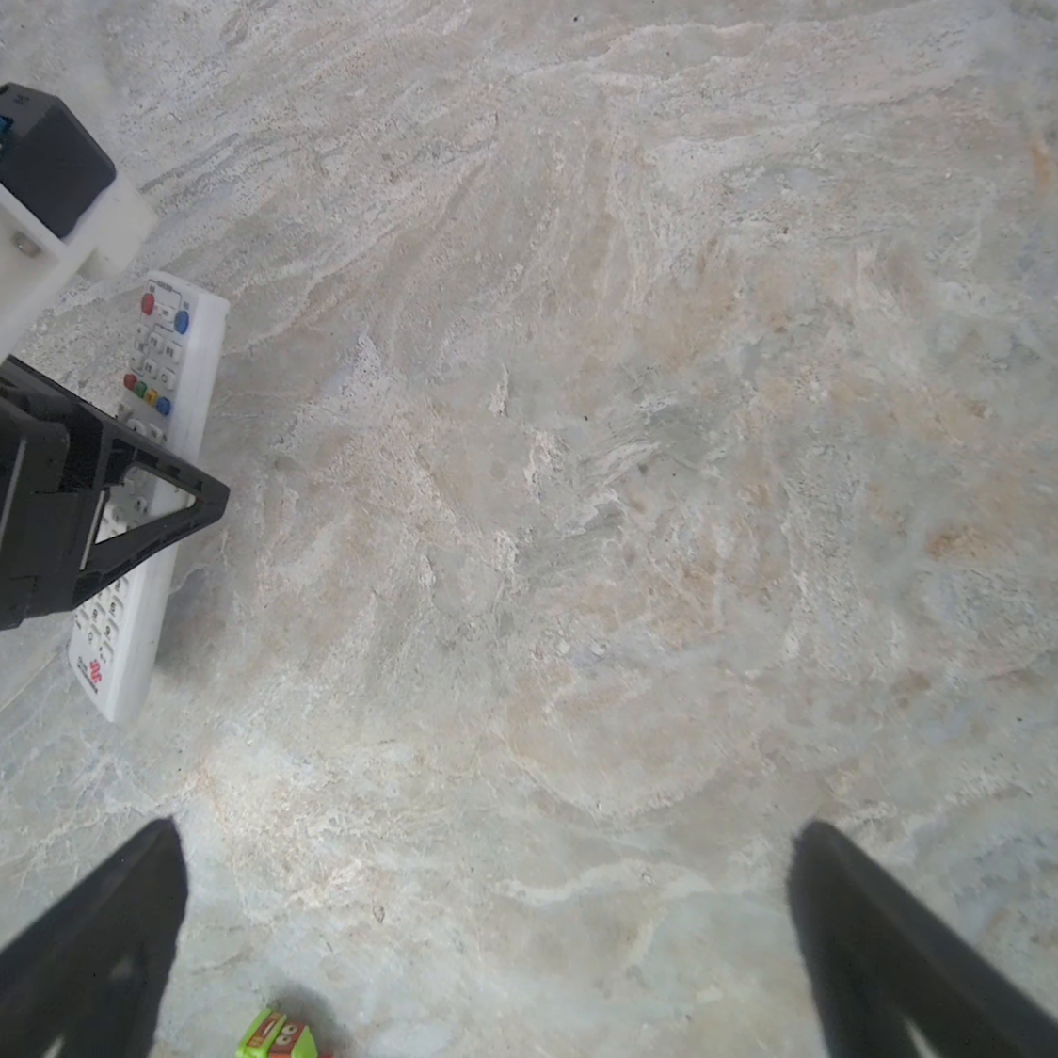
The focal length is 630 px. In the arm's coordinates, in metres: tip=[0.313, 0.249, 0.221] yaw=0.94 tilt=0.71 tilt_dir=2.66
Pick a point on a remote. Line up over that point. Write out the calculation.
Remote: at (163, 407)
Where the gripper would land: (539, 722)
Gap right in the image ~ -0.150 m
Gap up in the image ~ 0.124 m
Image right, in the arm's axes = (cos(yaw), sin(yaw)) = (cos(0.94), sin(0.94)) = (0.590, 0.808)
Image up, in the arm's axes = (-sin(yaw), cos(yaw)) = (-0.808, 0.590)
Move = gap right * image right + gap up * image up = -0.150 * (0.590, 0.808) + 0.124 * (-0.808, 0.590) = (-0.189, -0.048) m
Target = tip + move = (0.313, 0.249) + (-0.189, -0.048) = (0.124, 0.201) m
Length of the move = sqrt((-0.189)**2 + (-0.048)**2) = 0.195 m
Lined up before moving (within 0.02 m)? 0.195 >= 0.02, so no
